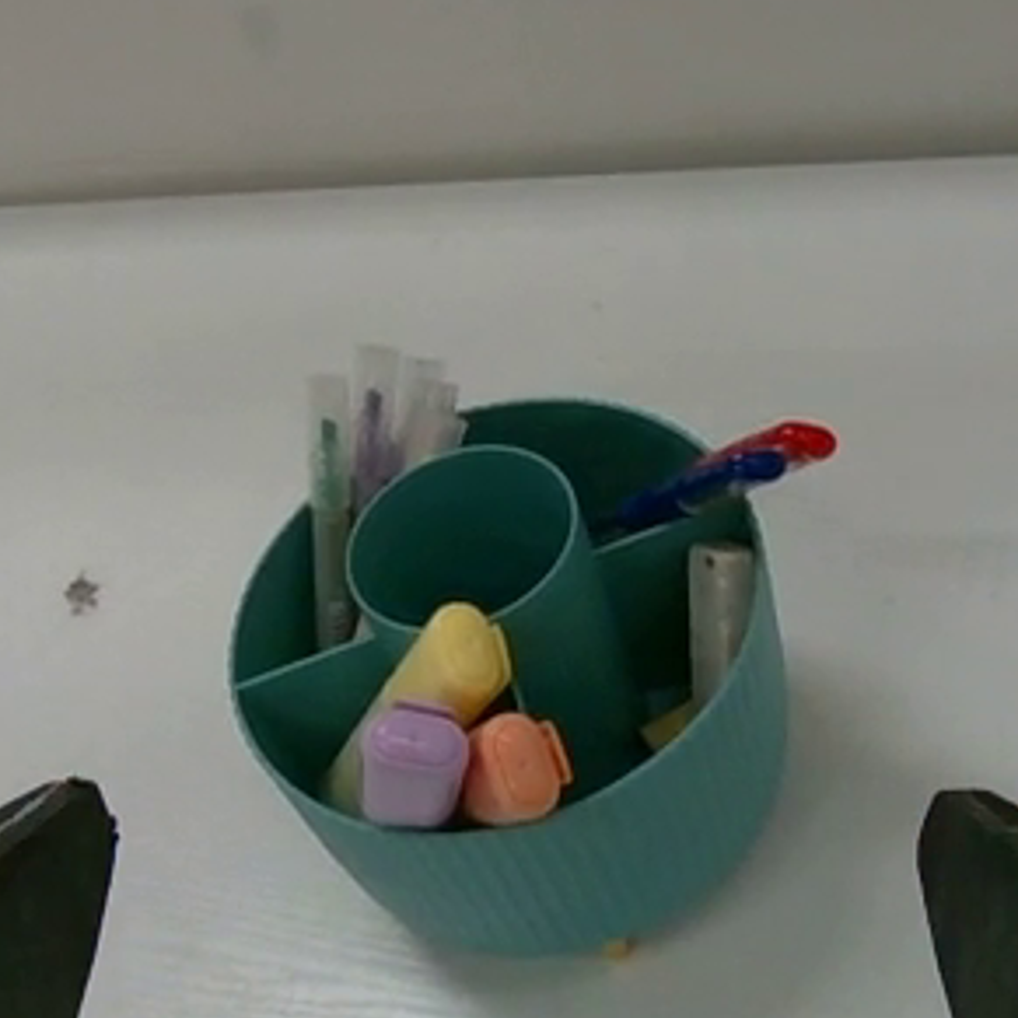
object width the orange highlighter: 2.3 centimetres.
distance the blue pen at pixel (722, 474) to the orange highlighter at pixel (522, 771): 9.6 centimetres.
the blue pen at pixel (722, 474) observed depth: 34.2 centimetres.
